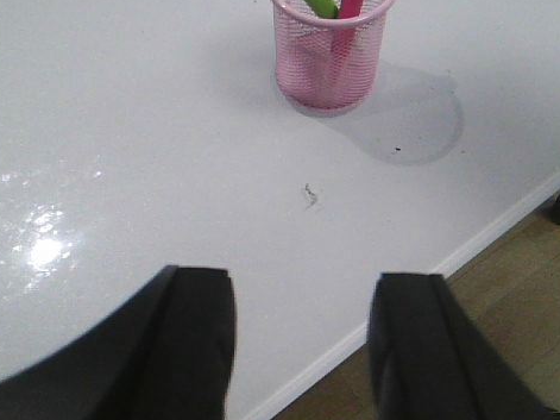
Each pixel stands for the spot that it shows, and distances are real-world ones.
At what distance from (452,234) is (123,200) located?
0.231 meters

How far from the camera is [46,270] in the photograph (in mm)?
397

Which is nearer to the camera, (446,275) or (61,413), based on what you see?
(61,413)

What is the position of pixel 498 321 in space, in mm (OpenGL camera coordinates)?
(423, -216, -1129)

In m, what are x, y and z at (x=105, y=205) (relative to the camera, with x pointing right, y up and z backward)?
(-0.122, 0.004, -0.417)

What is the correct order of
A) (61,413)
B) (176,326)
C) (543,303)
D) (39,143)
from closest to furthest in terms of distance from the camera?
(61,413), (176,326), (39,143), (543,303)

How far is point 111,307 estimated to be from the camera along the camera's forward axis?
0.384 m

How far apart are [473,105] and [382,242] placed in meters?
0.139

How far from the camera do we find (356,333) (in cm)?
37.1

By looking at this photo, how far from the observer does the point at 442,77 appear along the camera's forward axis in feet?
1.498

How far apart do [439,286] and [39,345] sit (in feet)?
1.070

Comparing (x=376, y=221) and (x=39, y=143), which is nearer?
(x=376, y=221)

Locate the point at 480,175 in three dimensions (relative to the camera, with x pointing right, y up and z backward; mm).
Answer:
(146, 25, -417)

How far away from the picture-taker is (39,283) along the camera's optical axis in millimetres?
393

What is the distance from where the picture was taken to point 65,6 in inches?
19.77

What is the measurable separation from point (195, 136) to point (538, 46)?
0.944 ft

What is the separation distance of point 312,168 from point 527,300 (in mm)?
882

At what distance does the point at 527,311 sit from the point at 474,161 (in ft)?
2.703

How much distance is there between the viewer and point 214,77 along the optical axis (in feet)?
1.522

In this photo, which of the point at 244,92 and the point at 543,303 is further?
the point at 543,303

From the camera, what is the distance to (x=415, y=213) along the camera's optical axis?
40.5cm

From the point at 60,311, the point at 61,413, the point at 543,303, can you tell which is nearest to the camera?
the point at 61,413

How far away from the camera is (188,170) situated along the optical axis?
427 mm
